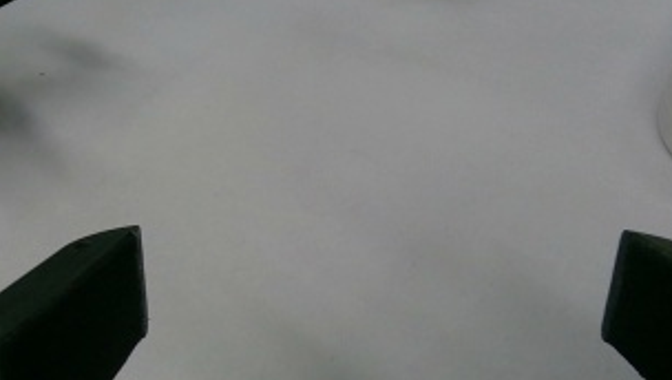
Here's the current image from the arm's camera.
**Estimate, in the real 3D scene, the distance from the point at [593, 180] to the point at [631, 347].**
12.2 cm

**Which of these two is further from the camera: the point at [78, 226], the point at [266, 246]?**
the point at [78, 226]

**Find the depth of the point at [5, 208].**
26.8 cm

**How much further from the lens than the point at [655, 281] is the point at [330, 115]?**
17.5 cm

**what depth is the point at [631, 347] at**
8.6 cm

**From the camera, how far is the point at [593, 180]?**
19.2 cm

**If I drew a straight line from the point at [78, 226] to the point at [655, 281], how long would it be?**
24.9 cm

